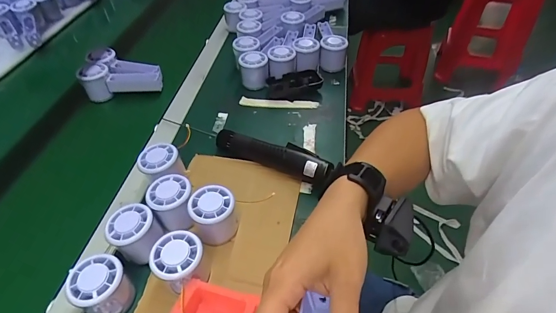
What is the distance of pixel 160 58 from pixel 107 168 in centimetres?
35.4

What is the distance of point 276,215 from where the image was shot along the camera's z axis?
46.8 centimetres

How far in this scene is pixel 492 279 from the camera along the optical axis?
277mm

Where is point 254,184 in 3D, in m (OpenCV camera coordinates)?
(-0.034, 0.041, 0.505)

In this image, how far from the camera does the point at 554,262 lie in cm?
23.0

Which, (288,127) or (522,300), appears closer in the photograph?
(522,300)

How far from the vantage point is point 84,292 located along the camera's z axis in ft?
1.169

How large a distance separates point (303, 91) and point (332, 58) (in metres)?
0.110

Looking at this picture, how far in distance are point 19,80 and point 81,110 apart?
162 mm

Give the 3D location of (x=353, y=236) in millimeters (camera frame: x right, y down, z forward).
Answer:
(61, 64, 274)

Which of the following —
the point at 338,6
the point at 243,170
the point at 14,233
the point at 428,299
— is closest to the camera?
the point at 428,299

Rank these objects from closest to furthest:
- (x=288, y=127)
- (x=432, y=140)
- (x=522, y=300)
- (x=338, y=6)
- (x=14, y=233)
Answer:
(x=522, y=300), (x=432, y=140), (x=288, y=127), (x=14, y=233), (x=338, y=6)

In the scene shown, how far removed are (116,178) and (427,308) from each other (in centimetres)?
66.8

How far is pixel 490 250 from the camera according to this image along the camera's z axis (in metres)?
0.292

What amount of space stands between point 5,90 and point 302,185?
0.641m

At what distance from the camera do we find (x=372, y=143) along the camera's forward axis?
41.2 centimetres

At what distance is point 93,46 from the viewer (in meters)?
0.929

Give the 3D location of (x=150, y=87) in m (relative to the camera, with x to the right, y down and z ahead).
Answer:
(-0.241, -0.130, 0.644)

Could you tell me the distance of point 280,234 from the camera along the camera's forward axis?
1.531ft

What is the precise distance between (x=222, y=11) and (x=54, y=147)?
1.540ft

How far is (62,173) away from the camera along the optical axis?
0.734 m

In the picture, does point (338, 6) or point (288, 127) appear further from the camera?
point (338, 6)

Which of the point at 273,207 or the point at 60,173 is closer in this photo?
the point at 273,207
